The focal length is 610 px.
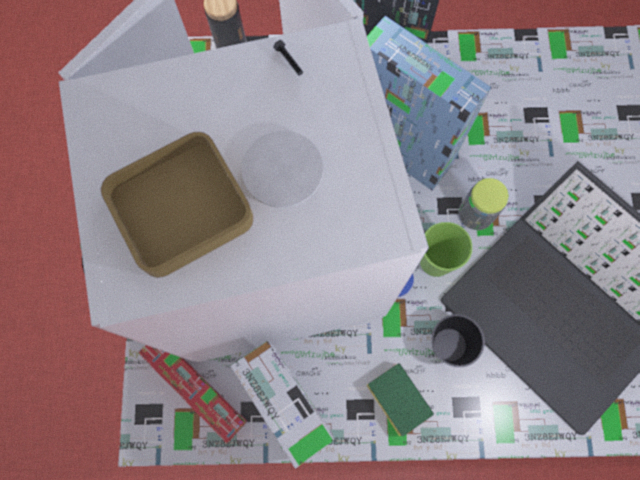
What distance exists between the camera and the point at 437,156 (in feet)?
3.358

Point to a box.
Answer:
[195,391]

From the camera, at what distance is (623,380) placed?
1048 millimetres

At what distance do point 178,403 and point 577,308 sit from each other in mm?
719

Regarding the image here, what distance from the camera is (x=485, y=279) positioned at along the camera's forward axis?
1098 mm

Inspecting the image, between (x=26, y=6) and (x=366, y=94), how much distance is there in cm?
195.0

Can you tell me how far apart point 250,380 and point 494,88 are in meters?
0.753

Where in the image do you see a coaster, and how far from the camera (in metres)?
(282, 169), 0.653 metres

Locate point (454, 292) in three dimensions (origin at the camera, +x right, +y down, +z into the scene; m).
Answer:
(0.240, 0.094, 1.092)

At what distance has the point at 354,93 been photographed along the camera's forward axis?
2.234ft

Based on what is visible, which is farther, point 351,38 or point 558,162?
point 558,162

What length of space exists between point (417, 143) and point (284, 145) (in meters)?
0.429

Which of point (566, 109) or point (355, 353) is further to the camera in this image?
point (566, 109)

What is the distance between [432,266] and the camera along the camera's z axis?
39.89 inches

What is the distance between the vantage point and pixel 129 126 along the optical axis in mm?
673

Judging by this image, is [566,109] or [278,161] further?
[566,109]

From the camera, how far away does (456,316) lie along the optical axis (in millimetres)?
1020

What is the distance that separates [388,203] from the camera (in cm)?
64.6

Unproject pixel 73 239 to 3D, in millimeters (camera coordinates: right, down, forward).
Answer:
(-777, -2, 1928)
